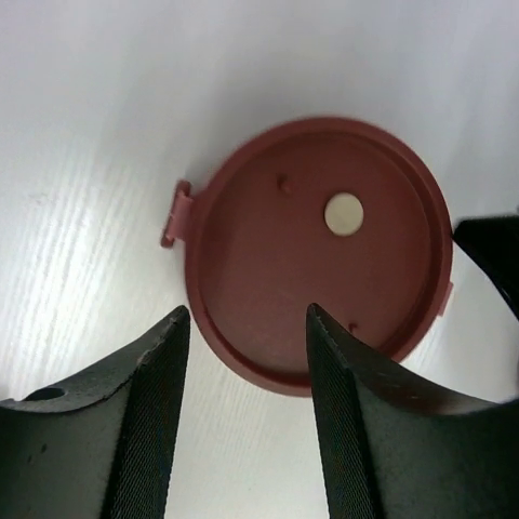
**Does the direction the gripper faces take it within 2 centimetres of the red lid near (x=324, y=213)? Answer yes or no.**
No.

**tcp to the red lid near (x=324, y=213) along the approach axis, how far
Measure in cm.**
7.6 centimetres.

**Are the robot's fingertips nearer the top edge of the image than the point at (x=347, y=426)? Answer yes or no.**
Yes.

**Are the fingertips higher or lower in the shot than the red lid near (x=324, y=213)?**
Lower.

